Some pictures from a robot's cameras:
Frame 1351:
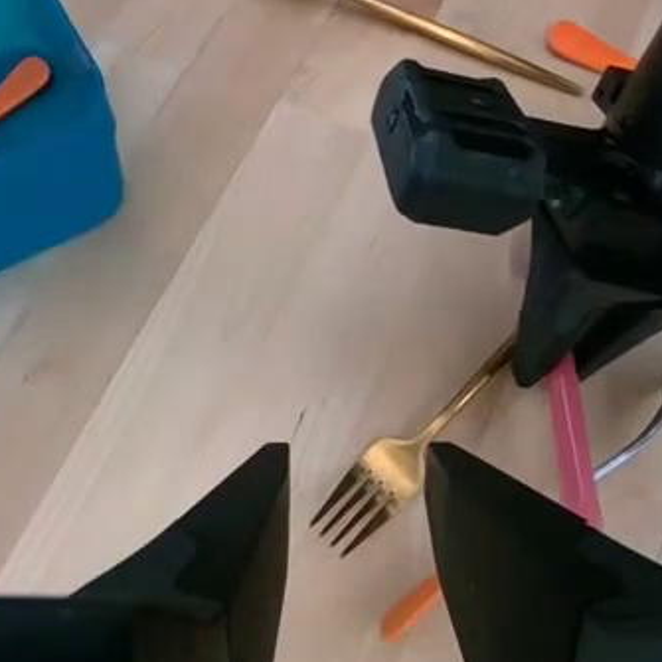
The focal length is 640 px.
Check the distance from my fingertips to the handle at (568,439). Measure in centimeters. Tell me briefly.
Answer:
My estimate: 14.3 centimetres.
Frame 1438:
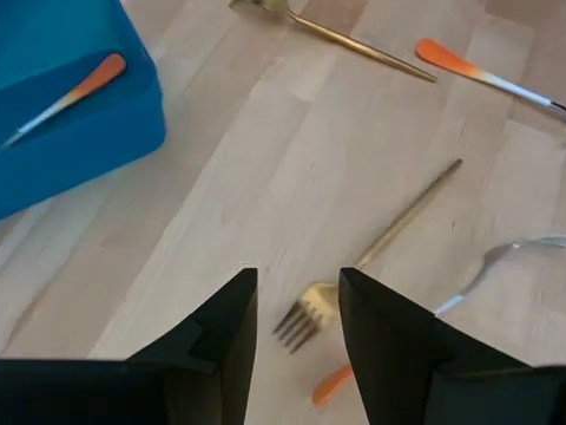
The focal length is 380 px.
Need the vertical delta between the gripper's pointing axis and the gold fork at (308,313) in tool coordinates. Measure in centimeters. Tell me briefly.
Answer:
I'd say 8.2 centimetres down.
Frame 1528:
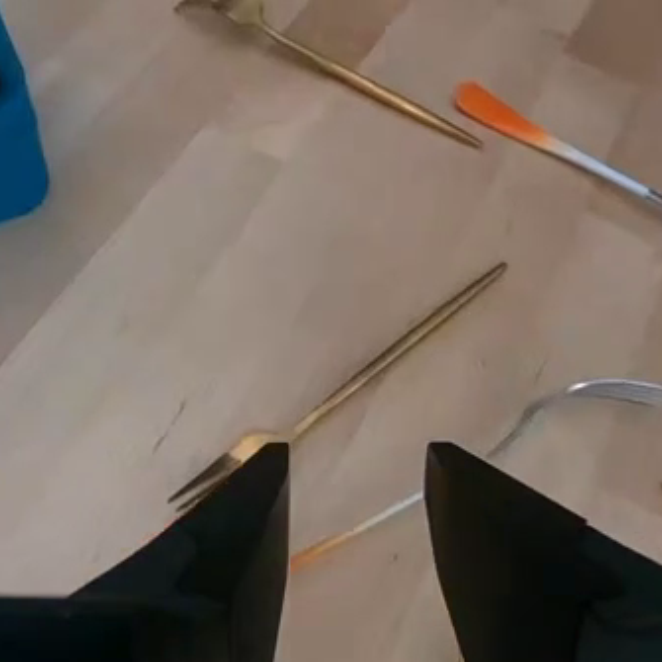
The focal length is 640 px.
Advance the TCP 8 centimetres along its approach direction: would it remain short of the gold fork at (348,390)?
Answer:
Yes.
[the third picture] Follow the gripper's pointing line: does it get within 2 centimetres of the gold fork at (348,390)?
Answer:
No.
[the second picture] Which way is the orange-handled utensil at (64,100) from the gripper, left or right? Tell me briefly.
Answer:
Left.
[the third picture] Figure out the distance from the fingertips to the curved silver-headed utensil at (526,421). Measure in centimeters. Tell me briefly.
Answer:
It's 18.3 centimetres.
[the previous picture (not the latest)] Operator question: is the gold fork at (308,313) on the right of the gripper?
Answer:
Yes.
